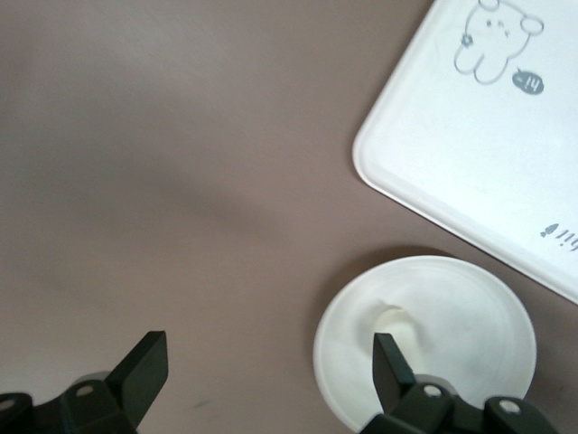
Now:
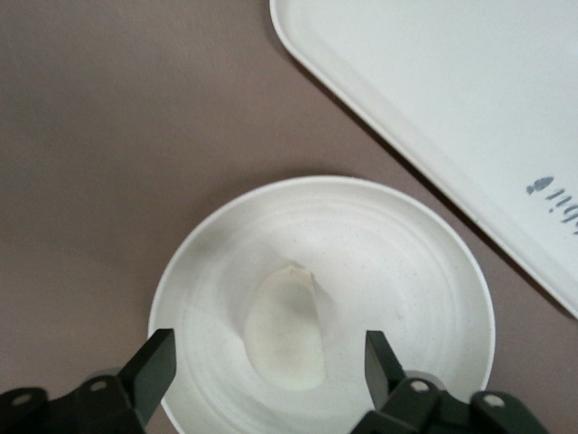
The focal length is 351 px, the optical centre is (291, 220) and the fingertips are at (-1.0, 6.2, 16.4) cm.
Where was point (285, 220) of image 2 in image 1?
[383, 281]
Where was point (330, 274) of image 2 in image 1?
[417, 309]
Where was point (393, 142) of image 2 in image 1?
[444, 224]
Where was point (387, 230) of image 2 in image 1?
[450, 276]
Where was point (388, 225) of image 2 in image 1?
[450, 274]
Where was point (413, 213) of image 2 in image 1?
[464, 267]
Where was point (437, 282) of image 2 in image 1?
[489, 304]
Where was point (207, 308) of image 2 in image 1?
[343, 341]
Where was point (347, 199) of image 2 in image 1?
[421, 264]
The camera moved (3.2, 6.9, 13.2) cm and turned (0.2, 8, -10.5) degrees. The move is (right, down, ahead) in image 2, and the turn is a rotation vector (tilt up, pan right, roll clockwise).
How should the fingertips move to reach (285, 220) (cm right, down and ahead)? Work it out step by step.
Match in image 1: (383, 281)
Lens distortion: small
Corrected for the turn = (383, 281) rotated by (-0.2, -8, 10.5) degrees = (320, 292)
Parallax in y = 292 − 220 = 72 px
Pixels from centre = 292 − 220 = 72 px
Depth = (focal length × move down − pixels from centre × move ahead) ÷ parallax = (351 × 6.9 − 72 × 13.2) ÷ 72 = (2421.9 − 950.4) ÷ 72 = 1471.5 ÷ 72 = 20.4 cm
Right of the camera = (x − centre x) × depth ÷ focal length = (285 − 291) × 20.4 ÷ 351 = -0.3 cm
Down from the camera = (y − centre y) × depth ÷ focal length = (220 − 220) × 20.4 ÷ 351 = 0.0 cm
Offset = (right, down, depth) − fingertips = (-0.3, 0.0, 20.4) − (-1.0, 6.2, 16.4) = (0.7, -6.2, 4.0) cm
If I closed now, would that point be between the fingertips? no
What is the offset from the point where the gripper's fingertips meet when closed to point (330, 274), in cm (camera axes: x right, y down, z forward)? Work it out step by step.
Match in image 1: (417, 309)
Lens distortion: small
Corrected for the turn = (417, 309) rotated by (-0.2, -8, 10.5) degrees = (347, 323)
Parallax in y = 323 − 274 = 49 px
Pixels from centre = 323 − 220 = 103 px
Depth = (focal length × move down − pixels from centre × move ahead) ÷ parallax = (351 × 6.9 − 103 × 13.2) ÷ 49 = (2421.9 − 1359.6) ÷ 49 = 1062.3 ÷ 49 = 21.7 cm
Right of the camera = (x − centre x) × depth ÷ focal length = (330 − 291) × 21.7 ÷ 351 = 2.4 cm
Down from the camera = (y − centre y) × depth ÷ focal length = (274 − 220) × 21.7 ÷ 351 = 3.3 cm
Offset = (right, down, depth) − fingertips = (2.4, 3.3, 21.7) − (-1.0, 6.2, 16.4) = (3.4, -2.9, 5.3) cm
If I closed now, would that point be between the fingertips? no
